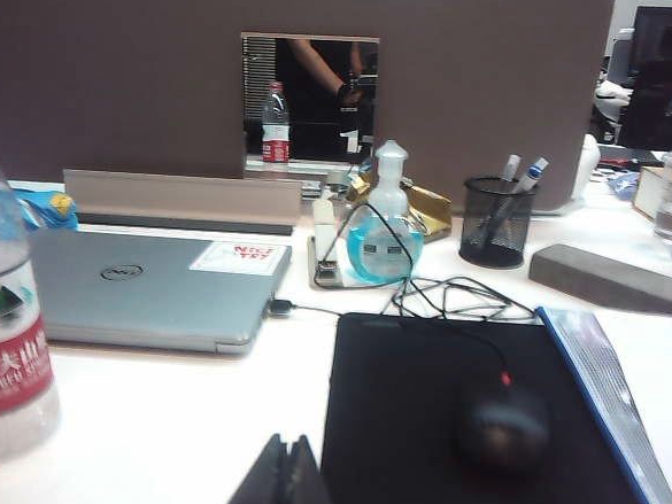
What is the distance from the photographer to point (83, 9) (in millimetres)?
753

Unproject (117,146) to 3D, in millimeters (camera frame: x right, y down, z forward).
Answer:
(-343, -166, 827)

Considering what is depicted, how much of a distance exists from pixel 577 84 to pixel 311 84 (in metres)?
0.376

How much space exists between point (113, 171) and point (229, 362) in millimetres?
534

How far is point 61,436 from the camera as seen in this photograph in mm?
351

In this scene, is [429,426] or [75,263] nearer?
[429,426]

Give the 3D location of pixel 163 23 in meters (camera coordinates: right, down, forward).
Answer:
(-0.245, -0.325, 0.750)

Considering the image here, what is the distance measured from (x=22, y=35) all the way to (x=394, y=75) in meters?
0.551

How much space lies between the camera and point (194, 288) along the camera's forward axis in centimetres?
51.7

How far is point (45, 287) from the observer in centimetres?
50.9

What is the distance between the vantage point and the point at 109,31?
0.762 meters

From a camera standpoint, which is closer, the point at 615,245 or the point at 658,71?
the point at 615,245

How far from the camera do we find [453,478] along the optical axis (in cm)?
32.3

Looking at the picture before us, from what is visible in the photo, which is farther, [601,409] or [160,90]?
[160,90]

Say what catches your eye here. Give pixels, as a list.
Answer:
- mineral water bottle [6,325]

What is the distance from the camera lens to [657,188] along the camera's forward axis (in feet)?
2.774

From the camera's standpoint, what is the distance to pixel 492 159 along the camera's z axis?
78.7 centimetres

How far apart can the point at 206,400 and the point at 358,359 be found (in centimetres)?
12.8
